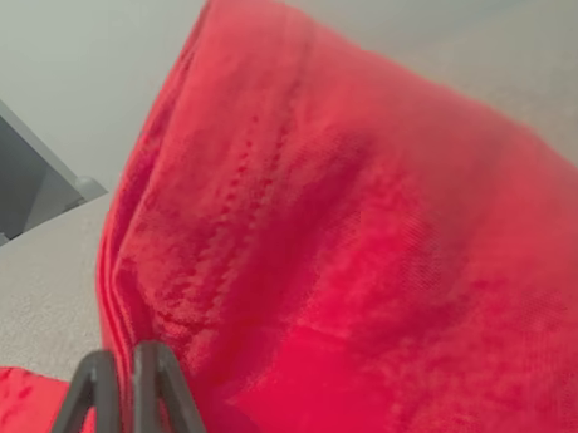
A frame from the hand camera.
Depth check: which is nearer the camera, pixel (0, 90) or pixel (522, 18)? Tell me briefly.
Pixel (522, 18), by the look of it.
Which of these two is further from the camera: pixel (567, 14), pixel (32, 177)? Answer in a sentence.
That would be pixel (32, 177).
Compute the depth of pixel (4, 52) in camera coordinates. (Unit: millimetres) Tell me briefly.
Somewhere near 766 millimetres.
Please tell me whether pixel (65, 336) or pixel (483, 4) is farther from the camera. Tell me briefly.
Probably pixel (483, 4).
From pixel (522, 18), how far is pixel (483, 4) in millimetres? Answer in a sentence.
It comes to 323 millimetres.
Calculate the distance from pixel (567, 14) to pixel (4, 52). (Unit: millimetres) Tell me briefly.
~662 millimetres
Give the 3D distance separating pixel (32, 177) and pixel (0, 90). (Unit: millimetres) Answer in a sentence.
I'd say 995 millimetres.
